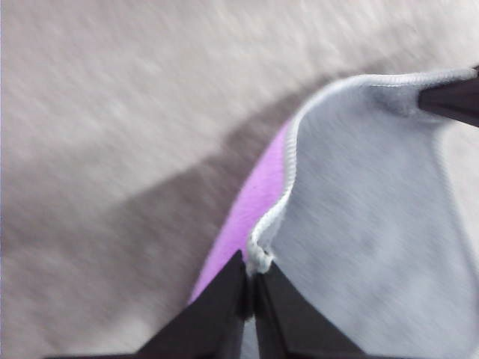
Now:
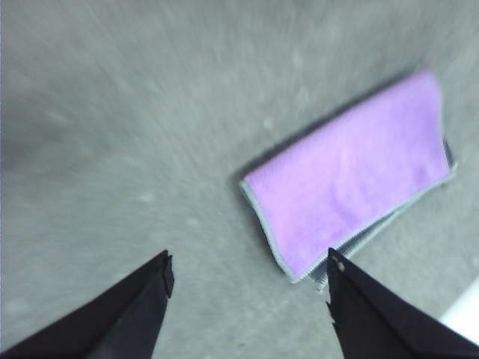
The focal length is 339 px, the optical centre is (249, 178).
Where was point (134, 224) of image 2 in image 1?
out of view
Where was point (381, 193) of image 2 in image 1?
out of view
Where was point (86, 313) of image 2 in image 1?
on the gripper
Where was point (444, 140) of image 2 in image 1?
out of view
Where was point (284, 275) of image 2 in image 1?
out of view
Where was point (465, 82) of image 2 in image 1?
out of view
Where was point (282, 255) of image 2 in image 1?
out of view
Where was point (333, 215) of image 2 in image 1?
out of view
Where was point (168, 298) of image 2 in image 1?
on the gripper
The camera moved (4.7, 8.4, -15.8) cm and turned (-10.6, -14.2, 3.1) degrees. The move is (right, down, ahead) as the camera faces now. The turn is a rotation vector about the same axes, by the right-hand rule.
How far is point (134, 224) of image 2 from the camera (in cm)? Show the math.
Same point in image 1: out of view, so can't triangulate
Depth by eye ≈ 28.9 cm
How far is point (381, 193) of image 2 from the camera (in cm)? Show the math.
Same point in image 1: out of view, so can't triangulate
Depth by eye ≈ 36.0 cm
